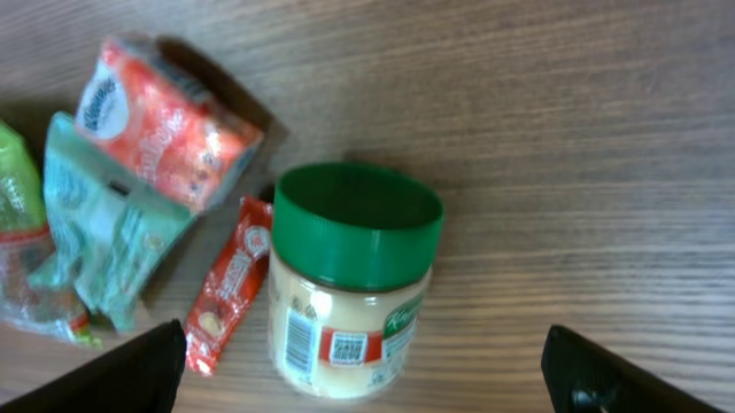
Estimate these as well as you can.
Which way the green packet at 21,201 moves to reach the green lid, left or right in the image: right.
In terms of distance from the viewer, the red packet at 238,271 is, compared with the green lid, farther.
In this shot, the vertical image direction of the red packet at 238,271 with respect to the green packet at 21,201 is down.
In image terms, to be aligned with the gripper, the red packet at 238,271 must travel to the right.
